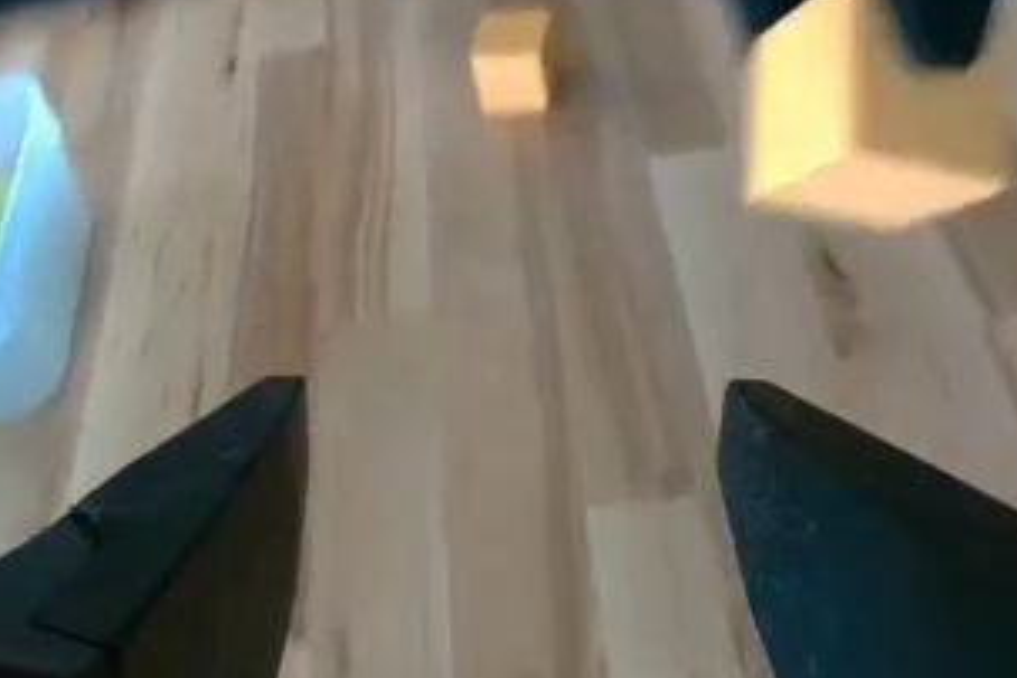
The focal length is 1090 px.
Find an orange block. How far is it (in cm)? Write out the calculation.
Pixel: (877, 132)
Edges: (750, 99), (1008, 99)
Size in the image = 1008 - 750 = 258 px
Physical size ≈ 4.2 cm
Distance from the camera = focal length * physical size / size in the image = 1090 * 4.2 / 258 = 17.7 cm
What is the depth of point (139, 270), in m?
0.448
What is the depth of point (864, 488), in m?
0.081
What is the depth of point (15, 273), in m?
0.383
